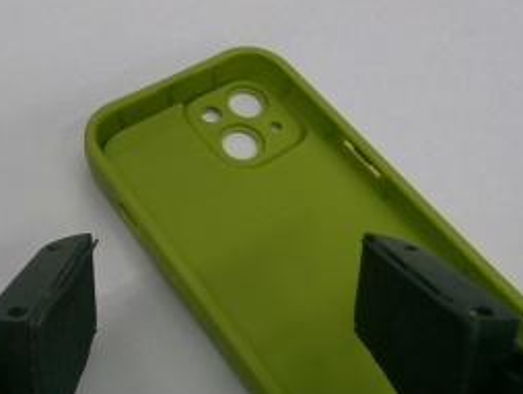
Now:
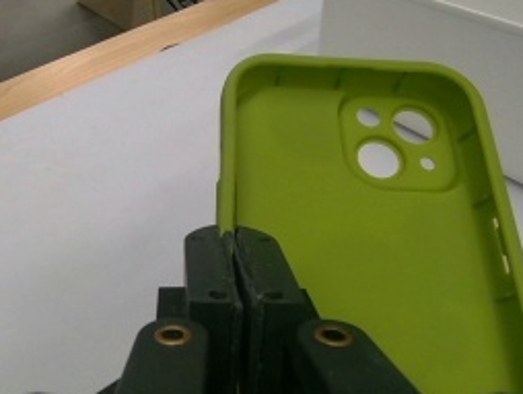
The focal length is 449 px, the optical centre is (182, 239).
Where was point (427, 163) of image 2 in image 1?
moved
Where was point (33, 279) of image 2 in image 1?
[110, 49]
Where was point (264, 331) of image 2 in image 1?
on the gripper
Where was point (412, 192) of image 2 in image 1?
moved
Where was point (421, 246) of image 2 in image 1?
moved
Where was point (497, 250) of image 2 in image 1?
on the gripper
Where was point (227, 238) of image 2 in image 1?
on the gripper
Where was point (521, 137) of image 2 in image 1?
out of view
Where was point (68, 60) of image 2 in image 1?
out of view
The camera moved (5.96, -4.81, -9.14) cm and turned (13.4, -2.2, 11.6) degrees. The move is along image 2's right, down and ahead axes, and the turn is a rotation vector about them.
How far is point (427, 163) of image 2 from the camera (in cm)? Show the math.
In image 1: it moved, so can't triangulate
Depth by eye ~ 11.5 cm
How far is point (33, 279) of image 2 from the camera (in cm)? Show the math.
In image 1: (110, 49)
Lens distortion: small
Corrected for the turn = (110, 49) rotated by (-13.4, 2.2, -11.6) degrees = (107, 179)
Disparity in y = 179 - 279 = -100 px
Pixels from centre = 179 - 239 = -60 px
Depth = (focal length * move down - pixels from centre * move ahead) / disparity = (449 * (-4.81) - (-60) * (-9.14)) / (-100) = (-2159.69 - 548.4) / (-100) = -2708.09 / (-100) = 27.1 cm
